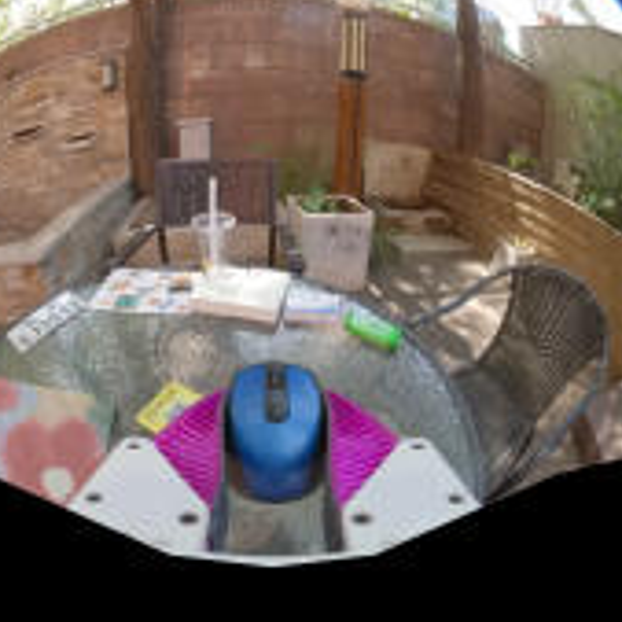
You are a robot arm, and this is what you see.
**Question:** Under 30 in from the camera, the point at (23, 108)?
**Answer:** no

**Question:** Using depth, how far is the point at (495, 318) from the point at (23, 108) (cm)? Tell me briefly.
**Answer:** The Euclidean distance from the point at (495, 318) to the point at (23, 108) measures 466.7 cm.

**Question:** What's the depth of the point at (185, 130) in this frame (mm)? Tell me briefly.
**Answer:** The point at (185, 130) sits 2553 mm from the camera.

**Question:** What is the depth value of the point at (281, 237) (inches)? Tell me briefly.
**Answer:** Along the camera's viewing axis, the point at (281, 237) is 42.4 in out.

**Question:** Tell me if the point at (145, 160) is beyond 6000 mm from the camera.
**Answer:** no

